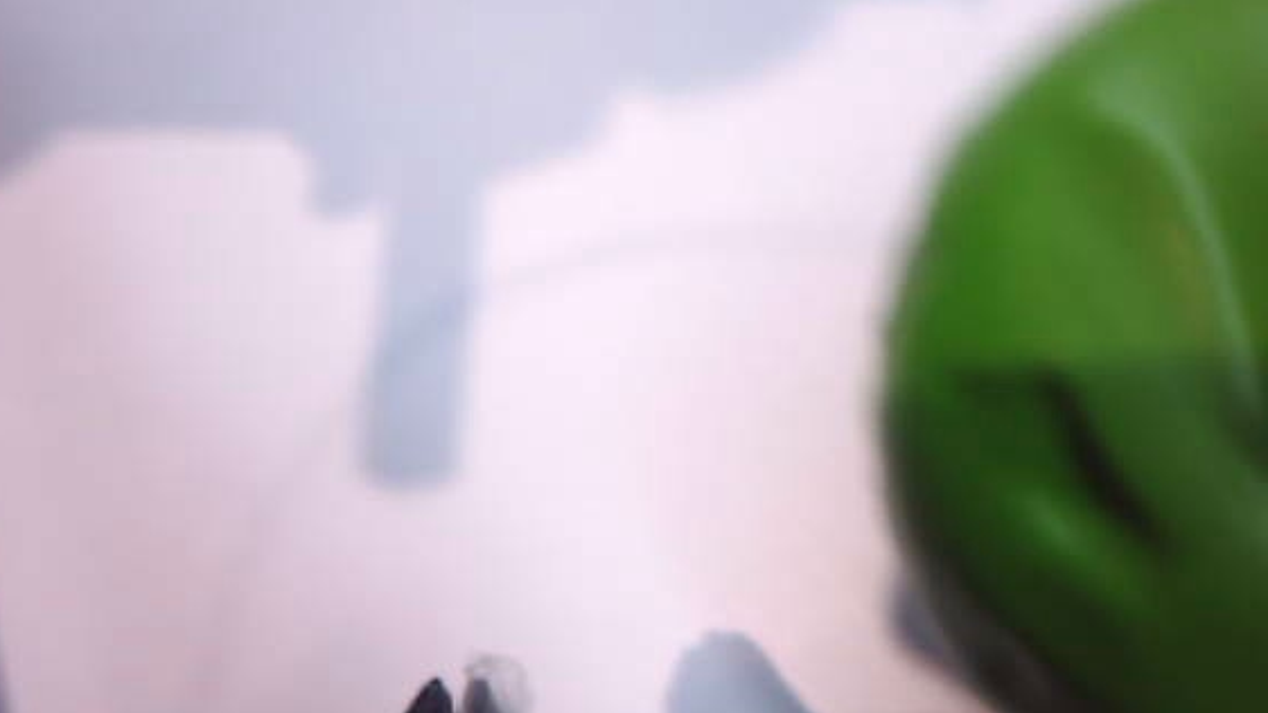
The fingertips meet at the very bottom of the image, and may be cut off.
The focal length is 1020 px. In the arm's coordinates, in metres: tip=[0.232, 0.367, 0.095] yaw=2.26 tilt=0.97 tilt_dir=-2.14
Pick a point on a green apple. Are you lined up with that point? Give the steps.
Green apple: at (1097, 529)
Spot straight below the gripper: (667, 694)
Error right in the picture ≈ 0.054 m
Error up in the picture ≈ 0.012 m
Picture right, in the arm's axes = (cos(yaw), sin(yaw)) = (cos(2.26), sin(2.26)) = (-0.636, 0.772)
Picture up, in the arm's axes = (-sin(yaw), cos(yaw)) = (-0.772, -0.636)
Move = error right × picture right + error up × picture up = 0.054 × (-0.636, 0.772) + 0.012 × (-0.772, -0.636) = (-0.044, 0.034) m
Goal = tip + move = (0.232, 0.367) + (-0.044, 0.034) = (0.188, 0.401) m
Length of the move = √((-0.044)² + 0.034²) = 0.056 m
Lined up (within 0.02 m)? 0.056 ≥ 0.02, so no
